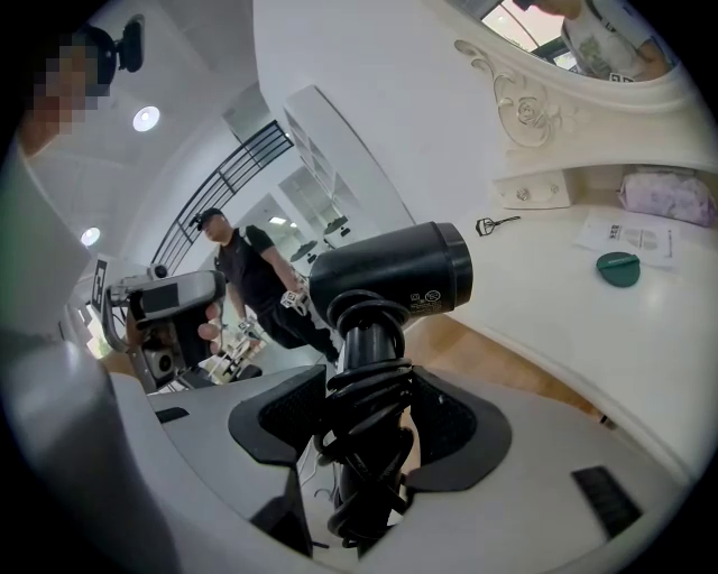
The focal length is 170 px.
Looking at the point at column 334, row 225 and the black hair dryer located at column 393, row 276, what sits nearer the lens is the black hair dryer located at column 393, row 276.
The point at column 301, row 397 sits 7.5 centimetres from the camera.
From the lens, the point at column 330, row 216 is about 354.8 centimetres away.
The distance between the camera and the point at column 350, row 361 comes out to 10.1 centimetres.
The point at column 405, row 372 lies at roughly 9.5 centimetres from the camera.
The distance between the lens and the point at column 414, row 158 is 66.6 centimetres.
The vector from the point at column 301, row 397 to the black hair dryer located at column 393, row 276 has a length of 9.1 centimetres.
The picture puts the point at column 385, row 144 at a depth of 75.2 centimetres.
